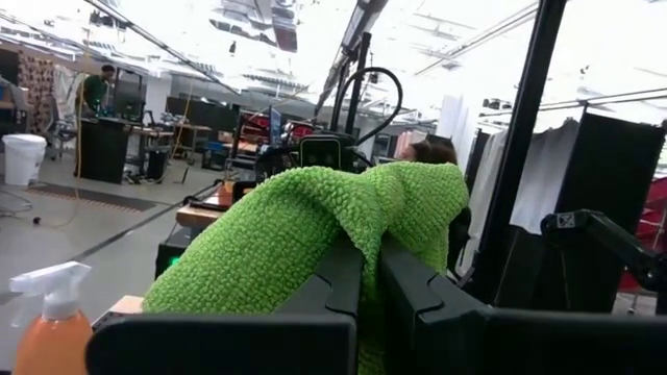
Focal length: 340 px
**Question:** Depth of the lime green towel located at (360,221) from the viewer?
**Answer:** It's about 9.2 cm away.

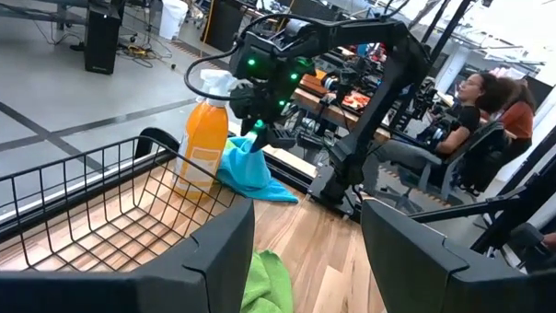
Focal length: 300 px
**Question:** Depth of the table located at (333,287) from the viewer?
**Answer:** It's about 53.8 cm away.

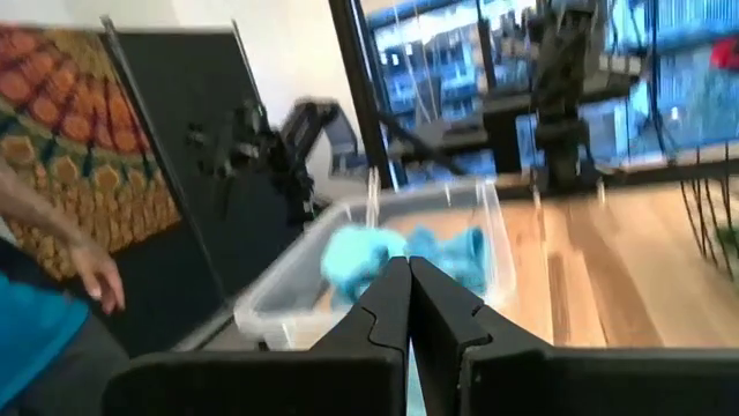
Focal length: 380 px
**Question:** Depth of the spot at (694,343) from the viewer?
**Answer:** It's about 32.0 cm away.

